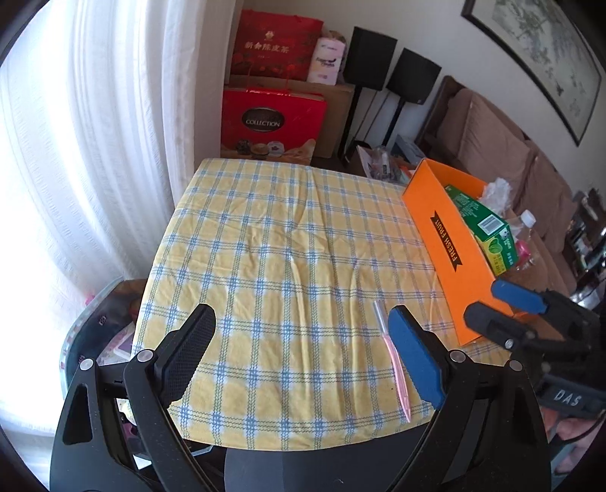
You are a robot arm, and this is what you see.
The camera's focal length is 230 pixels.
depth from camera for the spot at pixel <199, 215>
Give it in centimeters. Round it. Write numbers in words.
=> Twenty-nine centimetres
depth from camera for the spot at pixel <173, 359>
Give it in centimeters. Round it. Write numbers in words.
=> Seven centimetres
depth from camera for the spot at pixel <156, 169>
Give it in centimeters. Round it. Write numbers in words.
=> Thirty-three centimetres
depth from camera for the spot at pixel <161, 141>
Give it in centimeters. Round it. Write numbers in words.
=> Twenty-nine centimetres
depth from camera for the spot at pixel <181, 186>
Give it in centimeters. Round it. Write numbers in words.
=> Thirty-six centimetres
